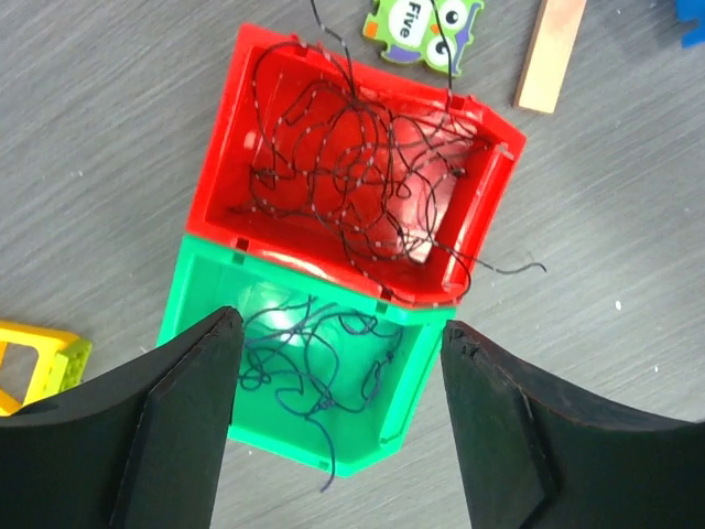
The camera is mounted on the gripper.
The photo places the spot at (695, 316) at a depth of 357 mm.
Along the camera's viewing axis, the green bin seen at (176, 298) is 286 mm out.
From the lens, the red bin seen at (227, 154) is about 269 mm away.
From the lens, the spot at (152, 317) is about 373 mm away.
Looking at the spot at (585, 327) and the spot at (301, 67), the one further back is the spot at (585, 327).
From where the picture was taken, the spot at (365, 36) is about 321 mm away.
